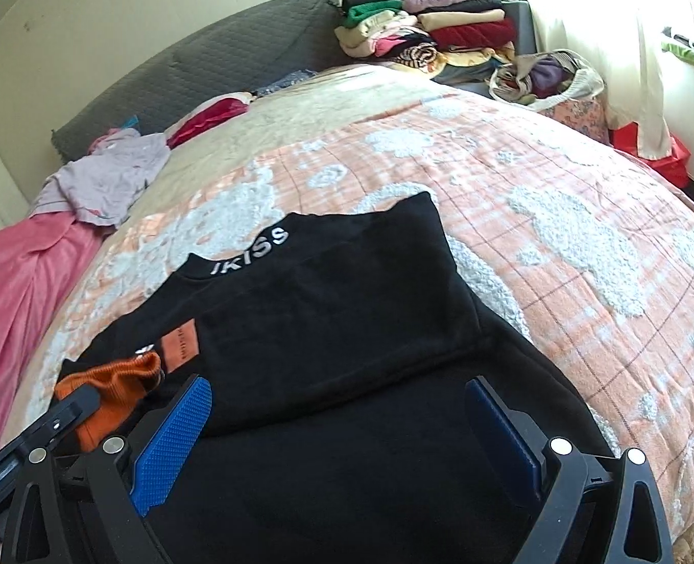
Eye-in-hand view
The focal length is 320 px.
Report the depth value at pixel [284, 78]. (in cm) Approximately 157.5 centimetres.
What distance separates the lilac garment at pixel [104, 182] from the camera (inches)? The camera is 30.0 inches from the lilac garment at pixel [104, 182].
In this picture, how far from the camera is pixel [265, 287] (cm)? Around 27.7 centimetres.
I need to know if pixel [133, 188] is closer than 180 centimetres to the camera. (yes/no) yes
